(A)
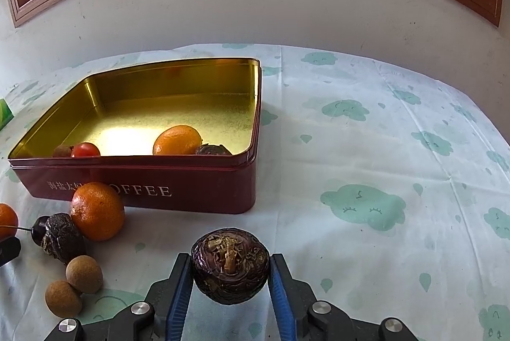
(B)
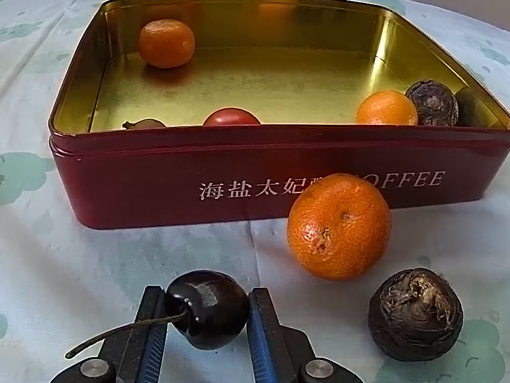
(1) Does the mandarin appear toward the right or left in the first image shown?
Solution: Left
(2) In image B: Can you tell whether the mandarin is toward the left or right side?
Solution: Right
